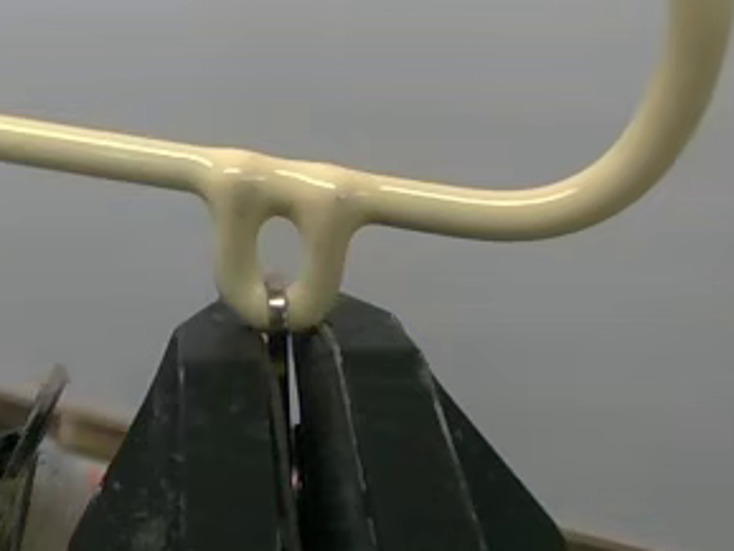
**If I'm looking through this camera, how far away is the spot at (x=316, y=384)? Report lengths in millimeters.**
84

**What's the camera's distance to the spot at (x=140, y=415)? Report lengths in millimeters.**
77

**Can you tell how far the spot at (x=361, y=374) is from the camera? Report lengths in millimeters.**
81

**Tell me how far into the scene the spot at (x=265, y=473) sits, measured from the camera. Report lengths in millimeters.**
69

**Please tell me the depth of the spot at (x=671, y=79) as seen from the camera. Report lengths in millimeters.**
82

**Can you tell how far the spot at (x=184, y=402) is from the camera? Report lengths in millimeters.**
76

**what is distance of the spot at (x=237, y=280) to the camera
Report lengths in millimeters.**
93

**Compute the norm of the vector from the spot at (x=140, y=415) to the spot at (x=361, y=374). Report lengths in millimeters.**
18

